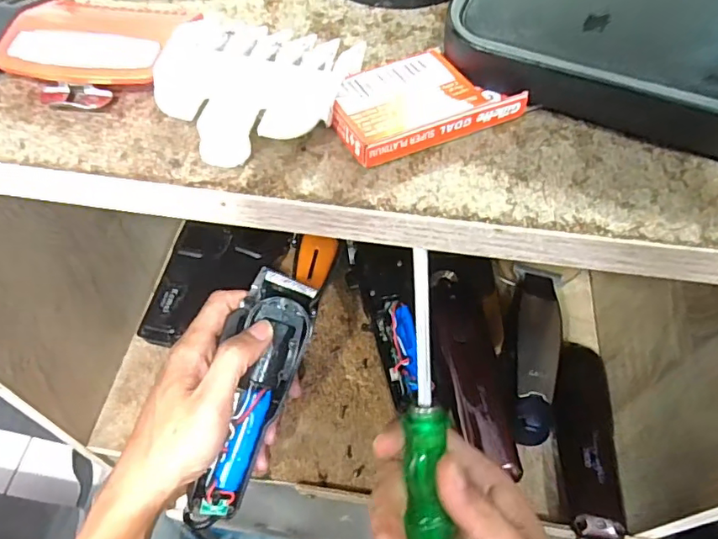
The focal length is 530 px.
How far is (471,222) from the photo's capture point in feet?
0.41

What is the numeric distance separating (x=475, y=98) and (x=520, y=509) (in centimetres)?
23.2

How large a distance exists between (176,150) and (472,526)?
213 mm

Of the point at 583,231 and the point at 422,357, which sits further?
the point at 422,357

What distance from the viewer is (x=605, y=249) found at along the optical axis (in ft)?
0.41

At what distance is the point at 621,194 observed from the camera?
0.13 meters

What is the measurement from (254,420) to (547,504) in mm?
210

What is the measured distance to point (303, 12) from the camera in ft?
0.57

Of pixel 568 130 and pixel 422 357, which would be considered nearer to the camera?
pixel 568 130

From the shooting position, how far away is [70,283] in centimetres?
33.0

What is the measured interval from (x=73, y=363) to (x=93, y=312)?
0.04m

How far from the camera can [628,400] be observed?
1.248ft

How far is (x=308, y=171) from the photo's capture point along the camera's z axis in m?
0.13

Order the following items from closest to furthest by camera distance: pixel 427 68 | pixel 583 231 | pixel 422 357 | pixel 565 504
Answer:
pixel 583 231
pixel 427 68
pixel 422 357
pixel 565 504

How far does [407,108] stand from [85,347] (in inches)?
12.38

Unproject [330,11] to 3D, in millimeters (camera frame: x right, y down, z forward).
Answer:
(-9, -85, 175)

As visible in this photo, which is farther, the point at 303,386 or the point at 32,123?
the point at 303,386

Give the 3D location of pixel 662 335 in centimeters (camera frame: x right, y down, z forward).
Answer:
(19.3, 4.2, 34.4)

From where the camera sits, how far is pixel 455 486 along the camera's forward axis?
0.25 m

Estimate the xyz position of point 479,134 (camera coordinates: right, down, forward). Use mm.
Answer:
(32, -36, 143)

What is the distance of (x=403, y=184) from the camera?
13.2 cm

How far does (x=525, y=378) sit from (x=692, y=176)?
27.8cm

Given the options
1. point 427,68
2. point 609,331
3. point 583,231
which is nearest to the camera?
point 583,231
